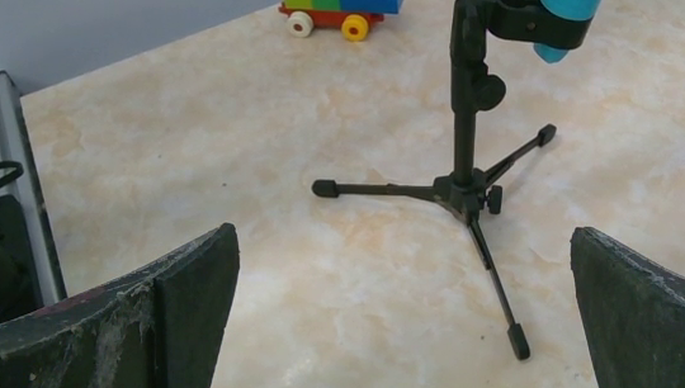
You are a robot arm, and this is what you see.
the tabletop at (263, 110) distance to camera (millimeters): 548
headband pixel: not in frame
